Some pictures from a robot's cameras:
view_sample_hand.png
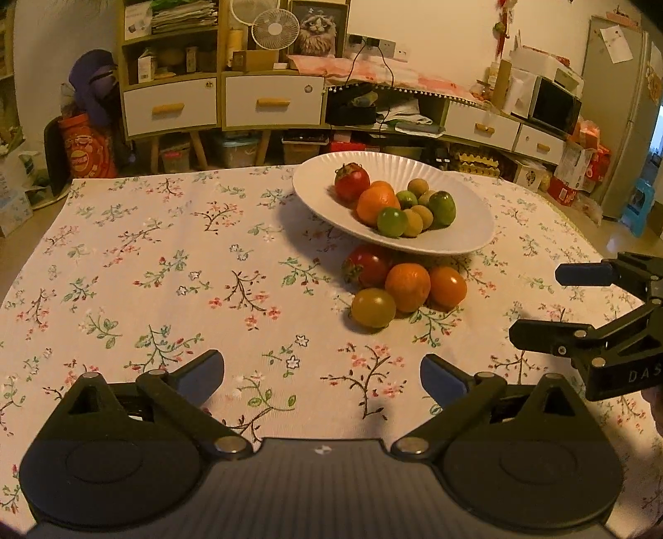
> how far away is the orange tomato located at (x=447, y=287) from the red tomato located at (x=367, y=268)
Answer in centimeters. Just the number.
6.5
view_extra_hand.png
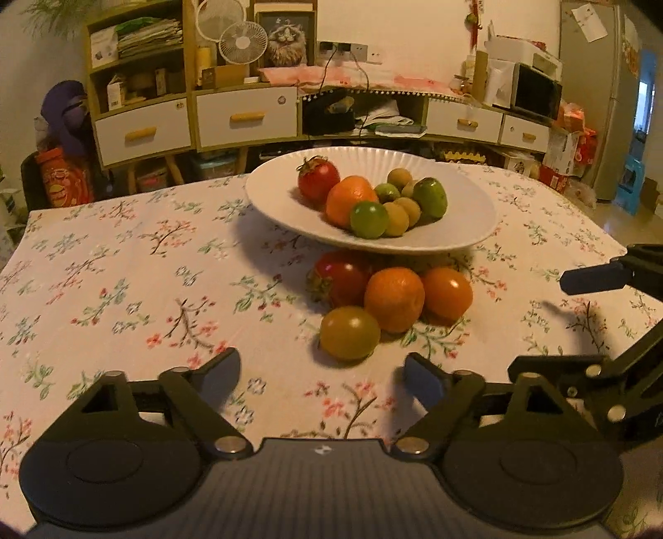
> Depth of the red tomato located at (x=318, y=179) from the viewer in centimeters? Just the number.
24.0
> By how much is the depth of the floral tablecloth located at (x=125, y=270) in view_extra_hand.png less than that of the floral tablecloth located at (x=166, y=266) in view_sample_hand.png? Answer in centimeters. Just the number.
3.2
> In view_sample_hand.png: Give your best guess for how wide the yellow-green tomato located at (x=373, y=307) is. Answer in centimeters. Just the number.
3.1
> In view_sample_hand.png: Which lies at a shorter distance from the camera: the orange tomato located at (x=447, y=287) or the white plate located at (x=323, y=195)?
orange tomato
